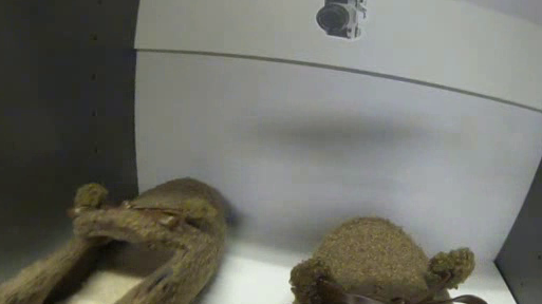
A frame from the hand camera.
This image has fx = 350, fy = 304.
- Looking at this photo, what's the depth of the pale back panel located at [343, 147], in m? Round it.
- Around 0.25m.
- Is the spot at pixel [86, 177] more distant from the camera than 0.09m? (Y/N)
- Y.
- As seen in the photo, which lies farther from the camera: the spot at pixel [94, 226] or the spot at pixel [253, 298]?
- The spot at pixel [253, 298].
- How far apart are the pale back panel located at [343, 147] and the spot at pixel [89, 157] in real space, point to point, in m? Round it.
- Around 0.19m.
